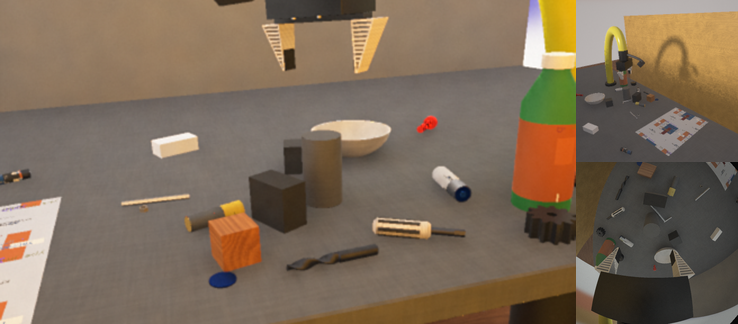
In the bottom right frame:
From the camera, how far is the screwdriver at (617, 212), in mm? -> approx. 200 millimetres
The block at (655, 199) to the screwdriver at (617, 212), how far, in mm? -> approx. 137 millimetres
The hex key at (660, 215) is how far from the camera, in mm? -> approx. 232 millimetres
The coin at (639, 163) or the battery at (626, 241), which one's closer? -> the coin
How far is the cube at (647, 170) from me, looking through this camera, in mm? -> approx. 109 millimetres
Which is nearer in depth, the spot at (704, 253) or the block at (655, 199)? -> the block at (655, 199)
